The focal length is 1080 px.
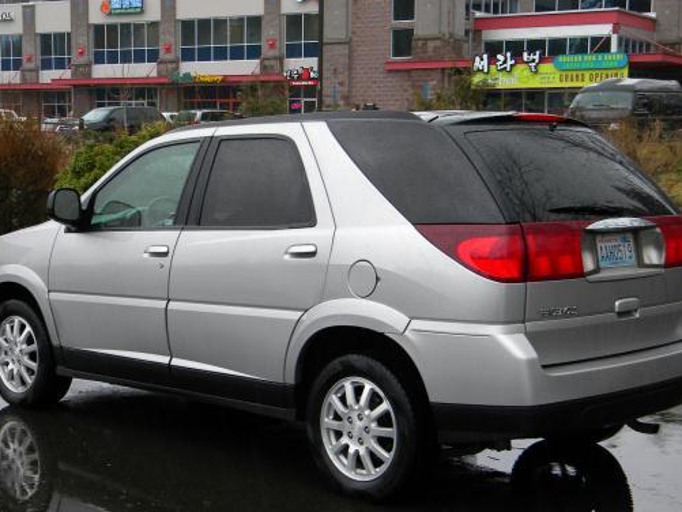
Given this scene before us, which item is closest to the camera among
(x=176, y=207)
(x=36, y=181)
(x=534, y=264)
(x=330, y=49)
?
(x=534, y=264)

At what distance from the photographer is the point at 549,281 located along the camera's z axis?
4.84m

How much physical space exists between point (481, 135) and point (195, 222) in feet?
5.82

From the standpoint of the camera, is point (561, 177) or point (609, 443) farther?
point (609, 443)

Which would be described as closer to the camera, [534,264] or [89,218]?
[534,264]

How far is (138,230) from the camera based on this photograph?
639cm

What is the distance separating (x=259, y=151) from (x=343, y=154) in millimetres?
643

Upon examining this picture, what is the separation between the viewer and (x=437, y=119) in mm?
5344

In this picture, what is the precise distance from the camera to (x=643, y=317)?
5.22 meters

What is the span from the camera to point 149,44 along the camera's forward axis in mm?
68959

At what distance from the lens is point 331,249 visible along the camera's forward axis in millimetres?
5298

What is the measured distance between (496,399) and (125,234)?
2.70 meters

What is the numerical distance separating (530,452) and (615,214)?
163cm

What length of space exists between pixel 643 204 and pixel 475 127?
0.94m

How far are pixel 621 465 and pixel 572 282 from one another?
1543 mm

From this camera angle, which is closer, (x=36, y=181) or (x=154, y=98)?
(x=36, y=181)

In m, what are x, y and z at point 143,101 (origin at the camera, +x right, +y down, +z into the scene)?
(-12.67, -9.92, 69.65)

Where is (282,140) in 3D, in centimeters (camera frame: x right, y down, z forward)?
(-32, -62, 584)

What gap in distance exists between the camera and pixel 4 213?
1680 centimetres

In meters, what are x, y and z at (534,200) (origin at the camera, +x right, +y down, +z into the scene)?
(0.88, -0.25, 4.96)

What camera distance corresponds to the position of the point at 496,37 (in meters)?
57.0

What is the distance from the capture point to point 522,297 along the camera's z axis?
4764mm

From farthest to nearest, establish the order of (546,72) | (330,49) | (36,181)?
(330,49) → (546,72) → (36,181)
